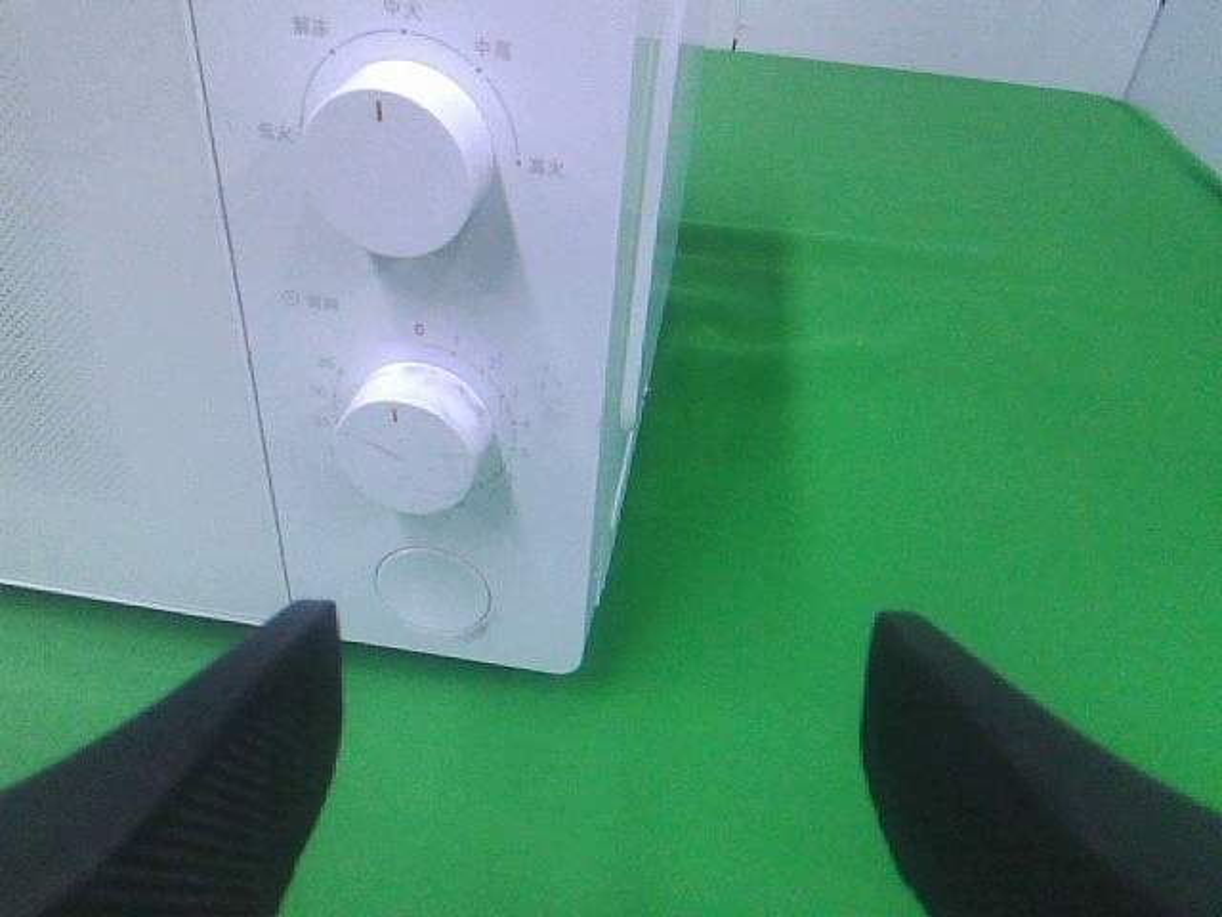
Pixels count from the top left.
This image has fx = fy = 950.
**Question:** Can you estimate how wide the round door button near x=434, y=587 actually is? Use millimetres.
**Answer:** 36

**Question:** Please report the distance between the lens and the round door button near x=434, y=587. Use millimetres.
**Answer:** 286

